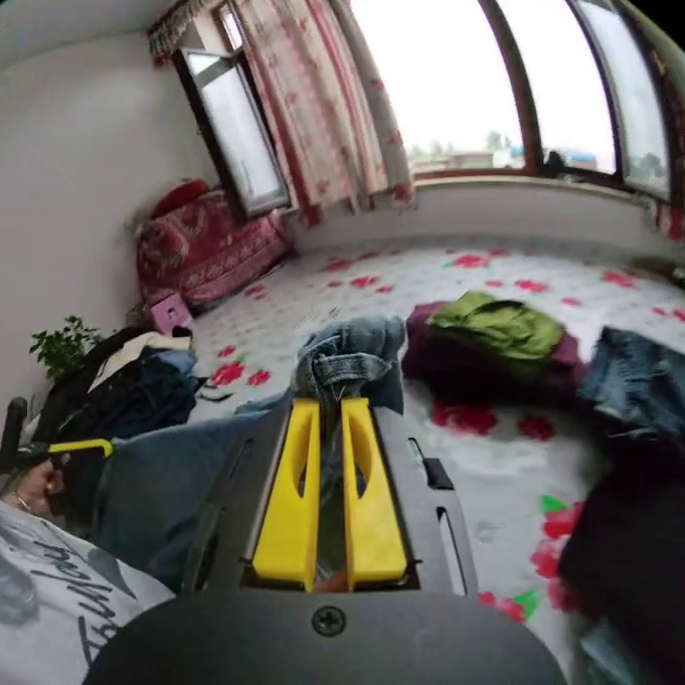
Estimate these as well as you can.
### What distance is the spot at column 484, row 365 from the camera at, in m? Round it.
0.5m

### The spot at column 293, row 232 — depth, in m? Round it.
1.9m

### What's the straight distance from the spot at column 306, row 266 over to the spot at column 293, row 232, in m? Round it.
0.4m

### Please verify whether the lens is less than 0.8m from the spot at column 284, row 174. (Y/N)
N

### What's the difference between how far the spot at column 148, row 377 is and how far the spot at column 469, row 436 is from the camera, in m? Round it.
0.3m

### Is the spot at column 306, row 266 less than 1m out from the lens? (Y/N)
N

